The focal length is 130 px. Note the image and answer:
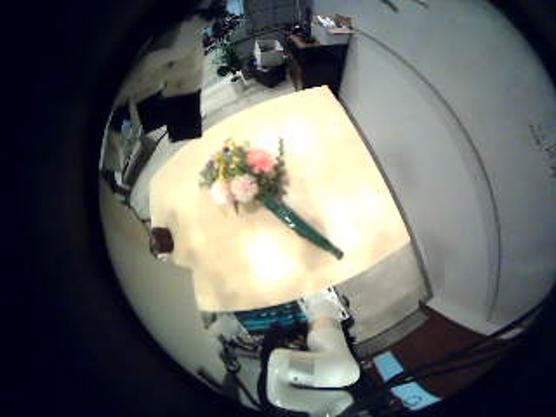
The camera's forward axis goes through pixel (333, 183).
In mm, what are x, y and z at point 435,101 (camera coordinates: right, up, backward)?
(518, 420, -482)

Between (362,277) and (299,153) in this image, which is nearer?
(299,153)

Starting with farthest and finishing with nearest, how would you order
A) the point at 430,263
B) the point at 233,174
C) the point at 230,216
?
the point at 430,263, the point at 230,216, the point at 233,174

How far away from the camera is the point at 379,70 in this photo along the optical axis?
2.279 ft

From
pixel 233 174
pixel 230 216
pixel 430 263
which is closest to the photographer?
pixel 233 174

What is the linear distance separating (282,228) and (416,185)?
91.2cm

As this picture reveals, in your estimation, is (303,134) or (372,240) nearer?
(372,240)

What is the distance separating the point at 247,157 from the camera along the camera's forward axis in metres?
0.29

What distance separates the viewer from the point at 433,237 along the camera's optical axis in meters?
0.81

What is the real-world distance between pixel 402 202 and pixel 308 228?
1007 millimetres

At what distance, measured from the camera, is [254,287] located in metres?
0.31

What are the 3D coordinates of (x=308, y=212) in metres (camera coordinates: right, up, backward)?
(-0.079, -0.091, -0.397)

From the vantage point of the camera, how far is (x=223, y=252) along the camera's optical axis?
0.32m

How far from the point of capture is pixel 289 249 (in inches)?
14.25

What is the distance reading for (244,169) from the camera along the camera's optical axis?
0.903 ft

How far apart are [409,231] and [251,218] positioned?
1.26 m

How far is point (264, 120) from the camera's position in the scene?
458 millimetres

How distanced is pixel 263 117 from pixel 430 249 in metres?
1.45

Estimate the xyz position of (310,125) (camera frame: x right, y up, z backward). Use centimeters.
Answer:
(-9.1, 22.3, -47.3)

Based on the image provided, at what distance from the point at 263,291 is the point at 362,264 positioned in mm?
339

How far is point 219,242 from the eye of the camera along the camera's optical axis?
0.33m

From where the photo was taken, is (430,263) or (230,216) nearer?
(230,216)

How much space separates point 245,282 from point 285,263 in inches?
6.74
